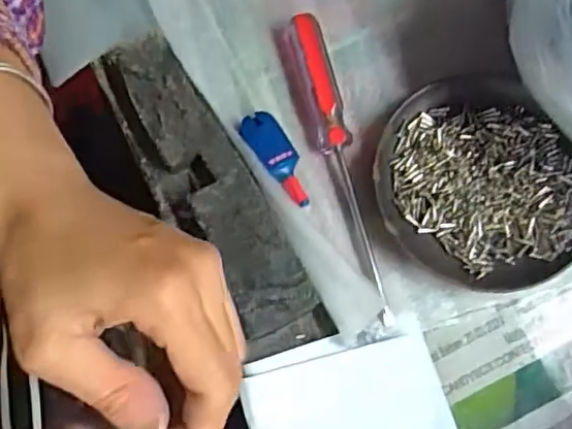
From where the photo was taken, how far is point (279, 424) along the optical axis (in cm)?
31.3

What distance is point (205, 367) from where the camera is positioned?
21.9cm

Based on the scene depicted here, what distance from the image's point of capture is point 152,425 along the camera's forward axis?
8.95 inches

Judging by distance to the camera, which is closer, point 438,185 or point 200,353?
point 200,353

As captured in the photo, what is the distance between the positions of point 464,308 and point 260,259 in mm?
111

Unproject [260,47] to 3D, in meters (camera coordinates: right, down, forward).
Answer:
(-0.015, -0.099, 0.357)

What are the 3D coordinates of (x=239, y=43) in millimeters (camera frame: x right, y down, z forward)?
(-28, -102, 358)

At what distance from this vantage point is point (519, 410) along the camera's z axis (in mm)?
306

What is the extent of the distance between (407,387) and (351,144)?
13.4 cm

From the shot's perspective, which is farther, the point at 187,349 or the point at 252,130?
the point at 252,130

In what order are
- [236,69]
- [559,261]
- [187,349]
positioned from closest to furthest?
[187,349] → [559,261] → [236,69]

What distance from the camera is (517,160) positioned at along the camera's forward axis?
12.79 inches

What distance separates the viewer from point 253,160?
0.322m

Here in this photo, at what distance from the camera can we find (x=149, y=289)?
210mm

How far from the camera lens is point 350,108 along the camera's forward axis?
13.72 inches

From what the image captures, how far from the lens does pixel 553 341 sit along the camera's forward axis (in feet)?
1.025

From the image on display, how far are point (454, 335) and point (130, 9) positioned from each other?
0.855 feet

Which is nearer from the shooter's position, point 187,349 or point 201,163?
point 187,349

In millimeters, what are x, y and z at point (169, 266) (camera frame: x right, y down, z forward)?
(-41, 18, 215)

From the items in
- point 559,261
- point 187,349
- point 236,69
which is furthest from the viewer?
point 236,69

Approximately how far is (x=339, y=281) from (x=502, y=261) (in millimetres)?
86

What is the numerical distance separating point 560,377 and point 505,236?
77 mm

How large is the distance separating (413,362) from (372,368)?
0.071 feet
